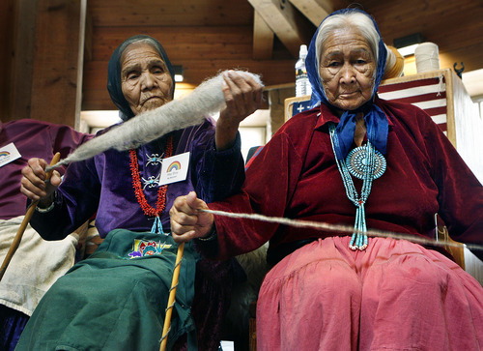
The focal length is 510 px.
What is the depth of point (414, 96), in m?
2.502
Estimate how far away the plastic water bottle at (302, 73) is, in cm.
297.9
